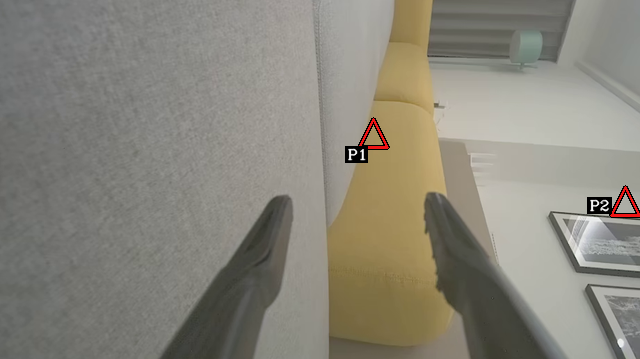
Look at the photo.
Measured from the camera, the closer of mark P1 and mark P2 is mark P1.
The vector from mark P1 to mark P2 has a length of 172 cm.
